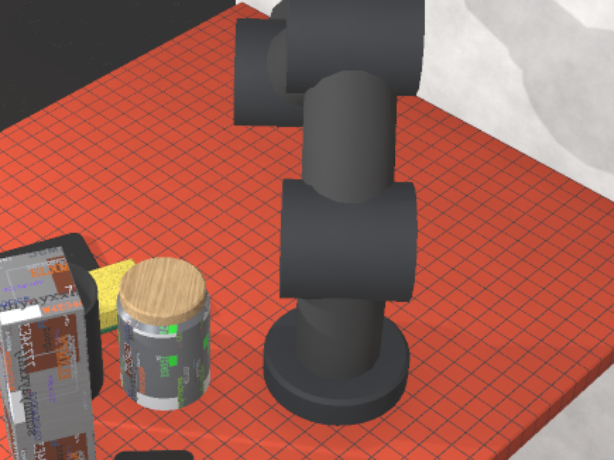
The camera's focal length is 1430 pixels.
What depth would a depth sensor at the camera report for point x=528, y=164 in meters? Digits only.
1.63
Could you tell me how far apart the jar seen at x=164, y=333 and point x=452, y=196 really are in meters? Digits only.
0.45
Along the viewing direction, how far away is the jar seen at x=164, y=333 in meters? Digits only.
1.25
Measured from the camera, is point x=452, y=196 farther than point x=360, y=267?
Yes.
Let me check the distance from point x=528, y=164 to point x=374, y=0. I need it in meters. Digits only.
0.48
